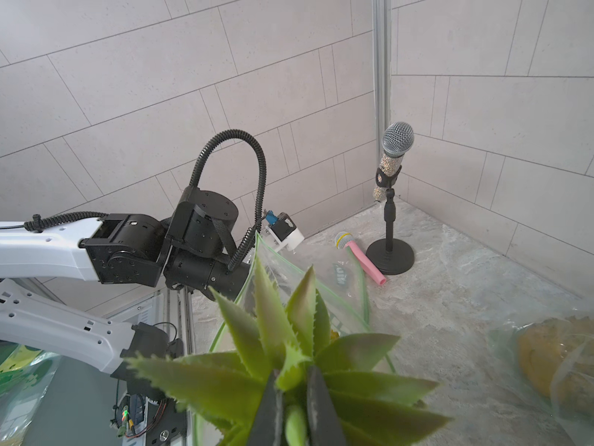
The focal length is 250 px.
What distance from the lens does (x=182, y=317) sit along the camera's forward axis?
642 millimetres

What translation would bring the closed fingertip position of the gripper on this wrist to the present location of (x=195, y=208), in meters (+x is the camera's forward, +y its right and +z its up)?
(0.215, -0.125, 0.071)

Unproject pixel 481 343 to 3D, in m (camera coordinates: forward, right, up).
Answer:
(0.436, 0.326, -0.199)

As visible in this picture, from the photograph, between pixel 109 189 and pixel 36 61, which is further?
pixel 109 189

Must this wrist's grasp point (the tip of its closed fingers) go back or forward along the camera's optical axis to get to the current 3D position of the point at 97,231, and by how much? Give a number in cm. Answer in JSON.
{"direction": "forward", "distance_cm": 20.4}

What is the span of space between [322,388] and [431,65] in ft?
2.275

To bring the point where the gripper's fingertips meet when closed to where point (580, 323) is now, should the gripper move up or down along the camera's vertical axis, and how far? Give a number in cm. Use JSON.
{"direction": "down", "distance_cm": 6.6}

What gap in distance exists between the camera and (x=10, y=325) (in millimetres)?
308

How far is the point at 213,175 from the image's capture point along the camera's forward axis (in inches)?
26.83

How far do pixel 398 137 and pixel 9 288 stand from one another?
0.602 metres

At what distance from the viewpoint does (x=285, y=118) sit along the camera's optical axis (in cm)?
68.9

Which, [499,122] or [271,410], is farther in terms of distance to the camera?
[499,122]

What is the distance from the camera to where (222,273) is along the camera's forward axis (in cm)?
34.6

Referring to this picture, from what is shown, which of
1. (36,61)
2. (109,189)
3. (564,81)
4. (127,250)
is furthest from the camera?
(109,189)

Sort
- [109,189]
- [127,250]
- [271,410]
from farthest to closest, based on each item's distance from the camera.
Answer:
[109,189] > [127,250] > [271,410]

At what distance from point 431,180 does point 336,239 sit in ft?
0.990

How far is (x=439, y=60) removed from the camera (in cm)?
56.2

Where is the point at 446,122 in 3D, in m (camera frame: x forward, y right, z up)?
(0.598, 0.345, 0.216)

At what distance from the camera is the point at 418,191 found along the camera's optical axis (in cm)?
76.1

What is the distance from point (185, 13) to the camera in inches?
20.69

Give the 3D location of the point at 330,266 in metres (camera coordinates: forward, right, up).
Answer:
(0.664, 0.089, -0.111)

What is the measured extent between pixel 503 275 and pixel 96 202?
93.5 centimetres

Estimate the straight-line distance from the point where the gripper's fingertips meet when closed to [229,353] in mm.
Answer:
27

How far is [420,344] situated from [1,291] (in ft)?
2.106

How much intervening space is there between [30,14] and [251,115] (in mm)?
412

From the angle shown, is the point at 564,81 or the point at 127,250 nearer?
the point at 127,250

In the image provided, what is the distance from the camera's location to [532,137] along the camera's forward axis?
0.456m
